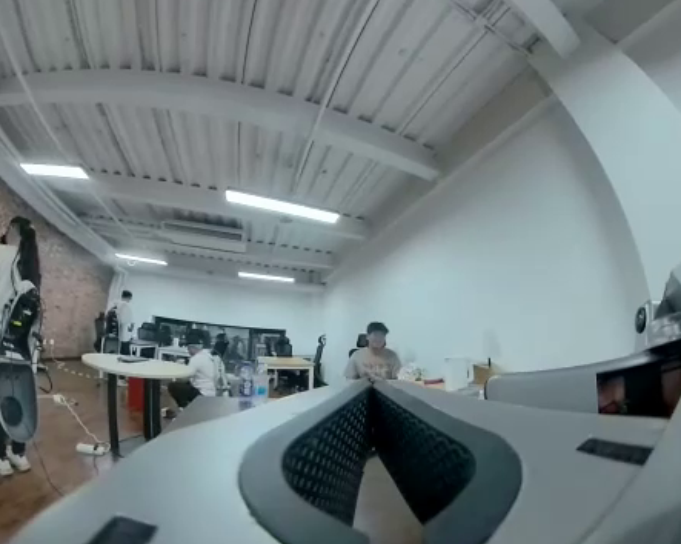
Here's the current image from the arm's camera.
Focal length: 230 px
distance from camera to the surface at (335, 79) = 1.29 meters
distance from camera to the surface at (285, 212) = 2.75 meters
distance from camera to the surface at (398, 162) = 2.10 meters
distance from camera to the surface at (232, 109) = 1.59 meters
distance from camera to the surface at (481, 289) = 1.78 meters
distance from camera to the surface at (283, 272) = 5.39 meters
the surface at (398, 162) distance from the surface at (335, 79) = 1.05 meters
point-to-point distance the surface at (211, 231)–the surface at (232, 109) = 2.77 meters
